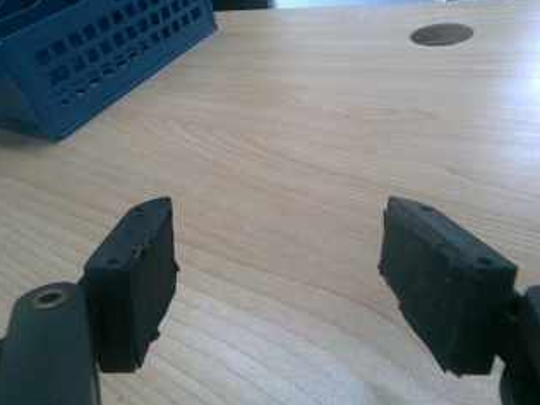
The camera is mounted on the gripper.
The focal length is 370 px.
Input: What's the distance to point x=206, y=328 from the camera position? Measure in mm. Roughly is fine. Don't use digits.
Output: One hundred sixty millimetres
Input: I'd like the distance from the camera to point x=400, y=261. Measure in mm. Roughly is fine. Don't use digits.
Output: Ninety-five millimetres
Input: What's the depth of point x=506, y=84 in this frame? Measure in mm. Roughly is fine. Don't use digits.
Output: Two hundred fifty-seven millimetres
Input: Give me the depth of point x=172, y=187. Measure in mm. Roughly is fine. Don't use digits.
Output: Two hundred thirty-nine millimetres
